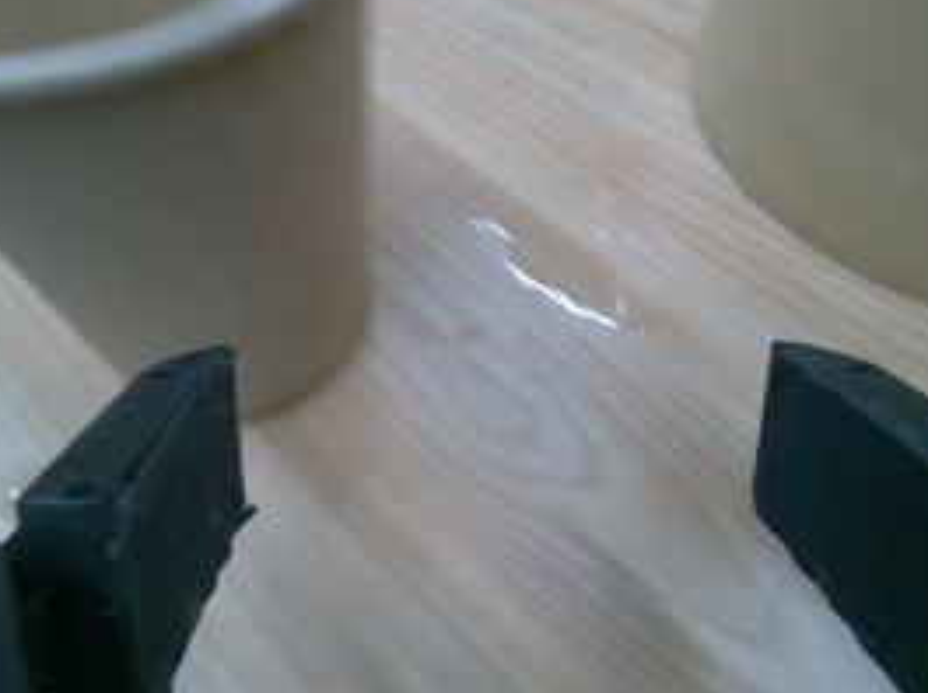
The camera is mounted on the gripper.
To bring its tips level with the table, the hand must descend 3 cm.
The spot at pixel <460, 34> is 0 cm above the table.
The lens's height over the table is 12 cm.
